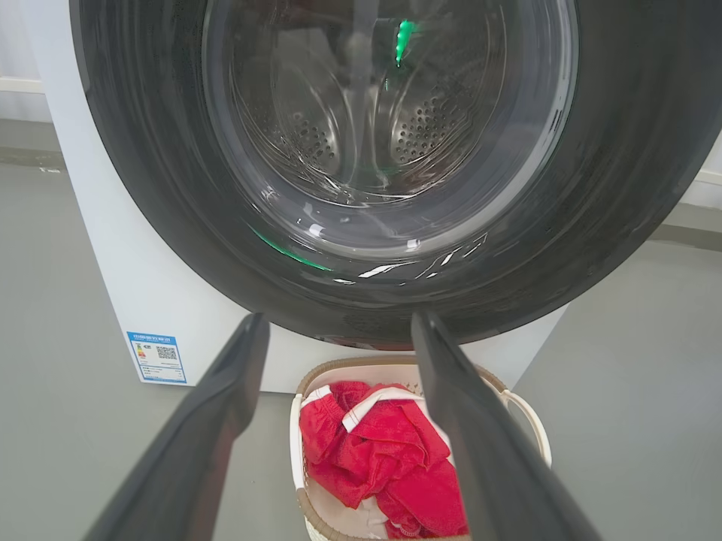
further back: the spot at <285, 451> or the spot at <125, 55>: The spot at <285, 451>
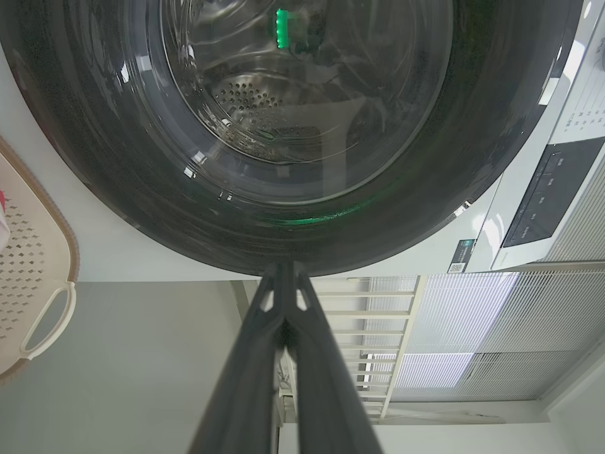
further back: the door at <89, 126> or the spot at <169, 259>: The spot at <169, 259>
